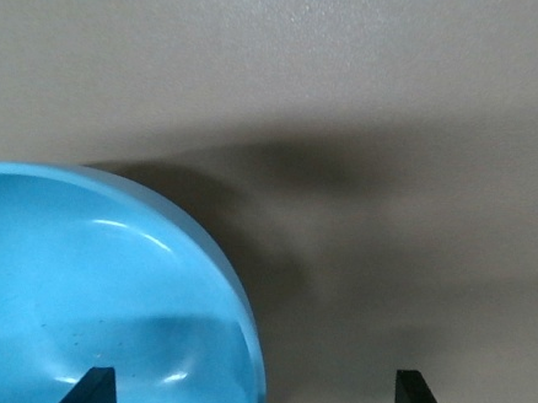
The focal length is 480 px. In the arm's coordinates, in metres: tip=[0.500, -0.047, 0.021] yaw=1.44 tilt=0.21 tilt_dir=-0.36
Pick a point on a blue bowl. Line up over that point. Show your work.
Blue bowl: pixel (36, 274)
Spot straight below the gripper: (257, 380)
Gap right in the picture ≈ -0.084 m
Gap up in the picture ≈ 0.031 m
Picture right, in the arm's axes = (cos(yaw), sin(yaw)) = (cos(1.44), sin(1.44)) = (0.130, 0.991)
Picture up, in the arm's axes = (-sin(yaw), cos(yaw)) = (-0.991, 0.130)
Move = gap right × picture right + gap up × picture up = -0.084 × (0.130, 0.991) + 0.031 × (-0.991, 0.130) = (-0.042, -0.079) m
Target = tip + move = (0.500, -0.047) + (-0.042, -0.079) = (0.458, -0.126) m
Distance to move = √((-0.042)² + (-0.079)²) = 0.089 m
Lined up already (within 0.02 m)? 0.089 ≥ 0.02, so no
